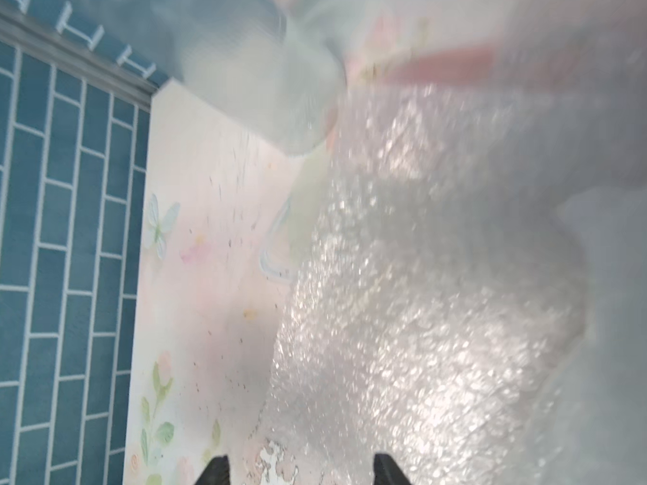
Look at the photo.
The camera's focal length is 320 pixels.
How far apart sideways are the gripper tips and the bubble wrap at x=434, y=330, and in what direction, in mm? Count right as positive.
=> 89
How far does the camera sit from the bubble wrap at x=434, y=330, in mm?
=> 208
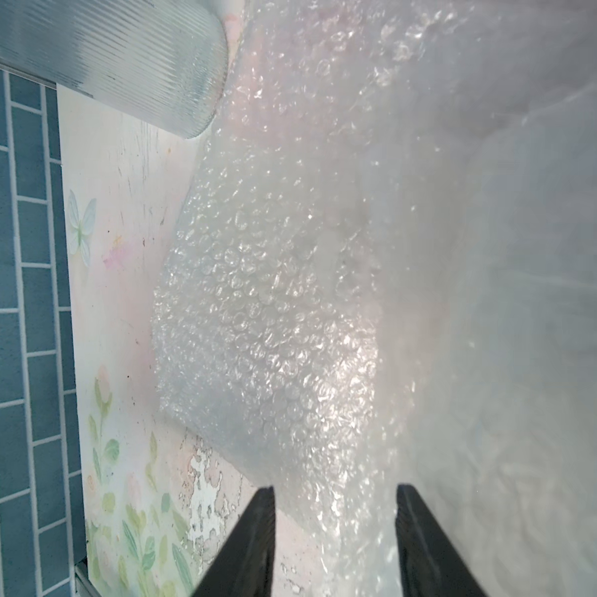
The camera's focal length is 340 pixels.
How far apart sideways are the gripper tips and the bubble wrap at x=553, y=376, and in what direction, in mm? Count right as positive.
=> 88
How far does the camera sit from the bubble wrap at x=553, y=376, in mm?
=> 132
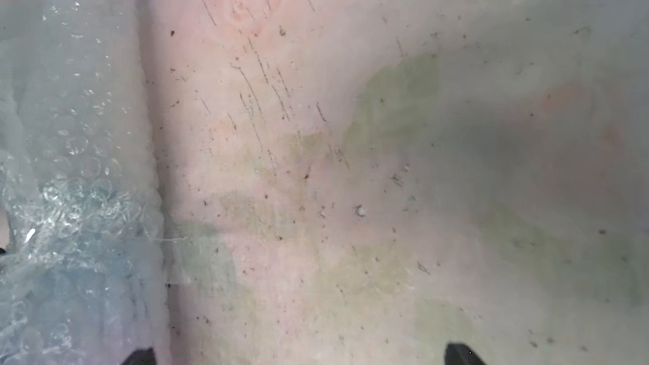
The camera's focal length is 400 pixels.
How far apart sideways are the gripper tips and the bubble wrap at x=46, y=107, and in what direction, in mm? Positive means right.
=> -114
How far does the camera sit from the bubble wrap at x=46, y=107, in mm?
=> 188
